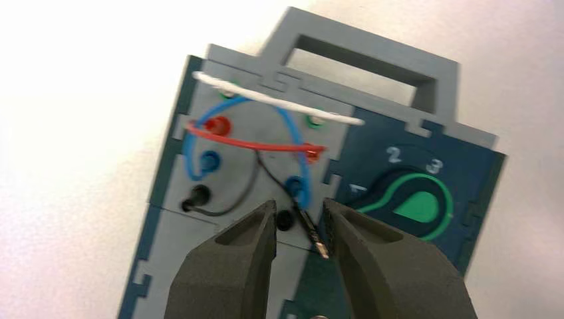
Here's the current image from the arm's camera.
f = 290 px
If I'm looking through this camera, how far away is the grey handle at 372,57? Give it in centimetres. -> Looks like 18.3 centimetres.
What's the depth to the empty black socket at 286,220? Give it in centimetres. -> It's 18.6 centimetres away.
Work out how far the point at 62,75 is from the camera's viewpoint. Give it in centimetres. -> Roughly 26.2 centimetres from the viewpoint.
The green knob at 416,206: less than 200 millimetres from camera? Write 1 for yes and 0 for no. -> 1
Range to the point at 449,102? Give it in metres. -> 0.187 metres or so.
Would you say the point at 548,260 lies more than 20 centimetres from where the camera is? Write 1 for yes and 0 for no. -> 1
